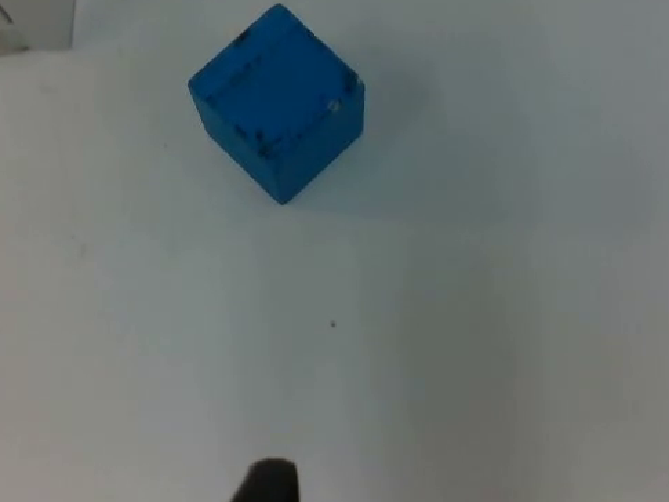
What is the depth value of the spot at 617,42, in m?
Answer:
0.382 m
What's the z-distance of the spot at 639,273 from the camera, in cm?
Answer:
35.2 cm
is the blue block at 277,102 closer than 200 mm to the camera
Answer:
Nope
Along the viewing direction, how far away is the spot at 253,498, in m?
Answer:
0.102 m
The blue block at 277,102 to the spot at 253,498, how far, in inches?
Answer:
9.4 in
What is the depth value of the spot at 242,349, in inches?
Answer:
13.7 in
